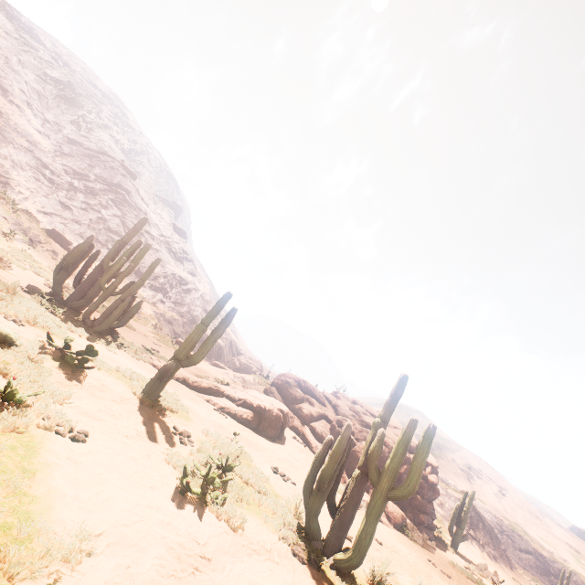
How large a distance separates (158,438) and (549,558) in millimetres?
62857

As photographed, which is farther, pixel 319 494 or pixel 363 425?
pixel 363 425

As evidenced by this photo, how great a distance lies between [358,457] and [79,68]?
101281 millimetres

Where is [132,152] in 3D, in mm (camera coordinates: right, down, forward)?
(-38615, -33968, 70812)

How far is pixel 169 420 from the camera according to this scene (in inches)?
289

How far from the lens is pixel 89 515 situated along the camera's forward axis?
296 centimetres

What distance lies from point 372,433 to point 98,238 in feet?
146

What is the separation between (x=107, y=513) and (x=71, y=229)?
43118 mm

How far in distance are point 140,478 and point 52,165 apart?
178 feet

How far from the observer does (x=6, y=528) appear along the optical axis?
90.4 inches

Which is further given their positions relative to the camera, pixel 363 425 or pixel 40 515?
pixel 363 425

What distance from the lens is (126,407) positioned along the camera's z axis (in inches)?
251

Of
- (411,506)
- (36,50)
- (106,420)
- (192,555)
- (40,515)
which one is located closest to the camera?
(40,515)

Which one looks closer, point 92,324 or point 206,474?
point 206,474

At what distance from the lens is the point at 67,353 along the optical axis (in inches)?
251

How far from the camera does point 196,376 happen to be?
18000 millimetres

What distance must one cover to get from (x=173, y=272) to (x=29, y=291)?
3614cm

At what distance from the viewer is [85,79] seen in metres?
70.9

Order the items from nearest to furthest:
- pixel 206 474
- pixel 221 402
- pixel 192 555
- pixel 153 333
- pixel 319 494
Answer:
pixel 192 555, pixel 206 474, pixel 319 494, pixel 221 402, pixel 153 333

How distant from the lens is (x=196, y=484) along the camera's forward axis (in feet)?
15.9

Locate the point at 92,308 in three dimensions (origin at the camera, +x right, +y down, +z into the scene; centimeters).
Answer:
(-794, 64, 1163)

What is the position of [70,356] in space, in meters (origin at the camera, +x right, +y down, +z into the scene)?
(-4.60, 1.32, 6.07)

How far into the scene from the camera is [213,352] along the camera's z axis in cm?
4466
